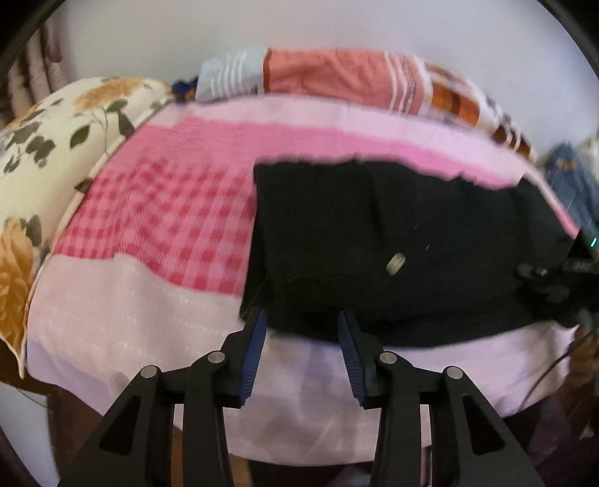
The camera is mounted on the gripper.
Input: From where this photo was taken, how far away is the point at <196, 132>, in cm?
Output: 30.7 cm.
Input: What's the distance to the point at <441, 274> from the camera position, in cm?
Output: 16.9 cm.
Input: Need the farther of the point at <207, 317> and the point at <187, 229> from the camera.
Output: The point at <187, 229>.
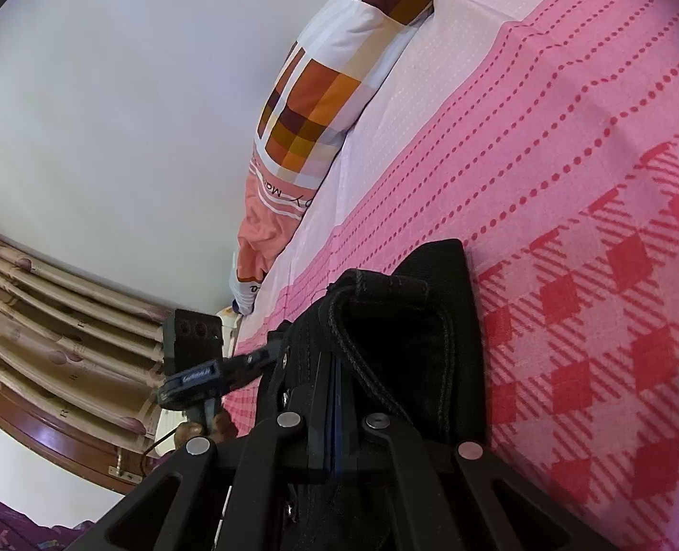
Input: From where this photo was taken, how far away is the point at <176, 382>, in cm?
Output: 24.5 cm.
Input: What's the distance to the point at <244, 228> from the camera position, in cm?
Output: 60.2 cm.
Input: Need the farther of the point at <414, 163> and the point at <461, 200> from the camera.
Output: The point at <414, 163>.
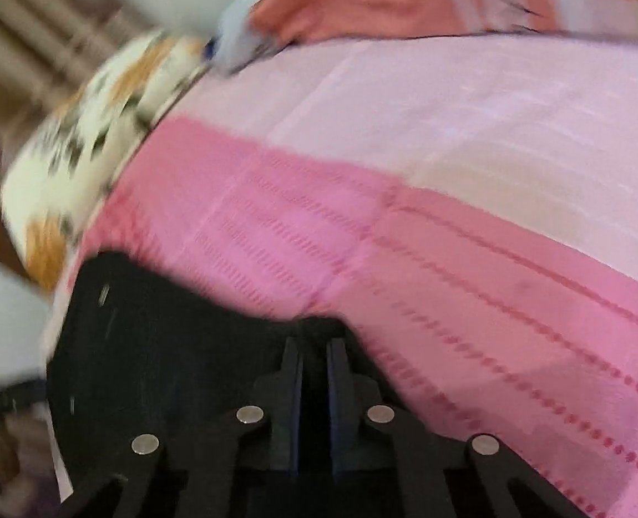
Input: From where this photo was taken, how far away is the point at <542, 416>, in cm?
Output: 8.6 cm.
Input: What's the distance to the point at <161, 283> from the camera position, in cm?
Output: 21.8 cm.
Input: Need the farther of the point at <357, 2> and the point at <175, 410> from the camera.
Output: The point at <357, 2>.
